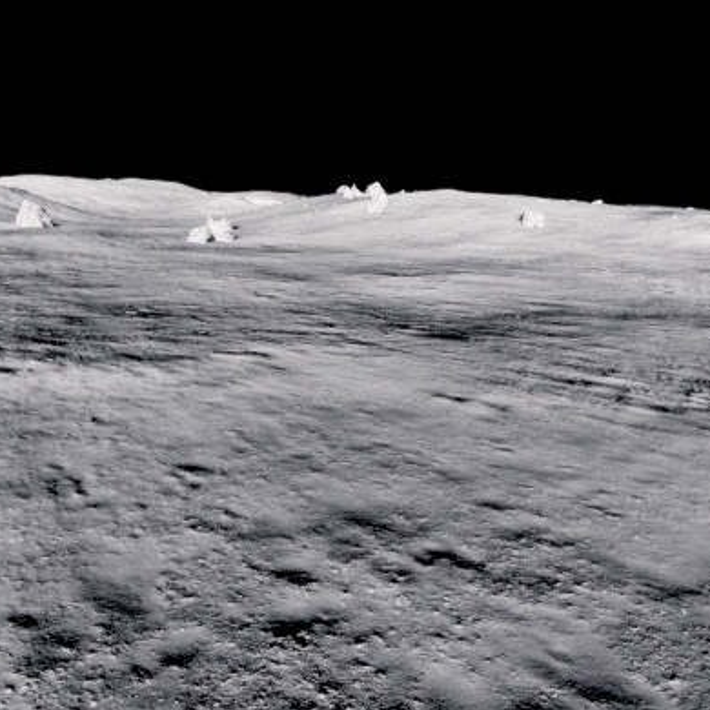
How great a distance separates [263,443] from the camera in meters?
13.1

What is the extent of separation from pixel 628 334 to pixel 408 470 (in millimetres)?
20926

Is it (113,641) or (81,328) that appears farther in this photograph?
(81,328)

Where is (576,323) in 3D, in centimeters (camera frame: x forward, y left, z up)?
(3132, -1162, 179)

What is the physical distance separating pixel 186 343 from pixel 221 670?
16913 millimetres

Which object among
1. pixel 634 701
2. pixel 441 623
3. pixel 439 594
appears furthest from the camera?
pixel 439 594

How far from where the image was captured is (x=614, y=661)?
23.9 feet

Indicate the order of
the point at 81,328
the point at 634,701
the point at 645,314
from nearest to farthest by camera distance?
the point at 634,701, the point at 81,328, the point at 645,314

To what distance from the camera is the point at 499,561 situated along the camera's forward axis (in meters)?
9.13

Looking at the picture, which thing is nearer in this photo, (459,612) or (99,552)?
(459,612)

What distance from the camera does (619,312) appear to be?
118 ft

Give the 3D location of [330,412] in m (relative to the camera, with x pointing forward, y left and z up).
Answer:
(15.32, 0.67, -1.44)

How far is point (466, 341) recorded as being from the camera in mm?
25233

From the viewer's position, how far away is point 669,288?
4707 centimetres

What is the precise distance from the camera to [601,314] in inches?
1376

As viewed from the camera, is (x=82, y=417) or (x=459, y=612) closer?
(x=459, y=612)

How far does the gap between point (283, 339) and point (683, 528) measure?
53.4 ft

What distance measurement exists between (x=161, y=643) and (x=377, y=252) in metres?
62.1

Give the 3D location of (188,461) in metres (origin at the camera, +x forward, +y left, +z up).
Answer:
(11.92, 3.41, -2.13)

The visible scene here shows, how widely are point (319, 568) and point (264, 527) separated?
1.41 metres

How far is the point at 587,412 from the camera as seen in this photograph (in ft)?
54.0

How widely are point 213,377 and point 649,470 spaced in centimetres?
1182

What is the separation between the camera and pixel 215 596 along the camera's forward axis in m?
7.92
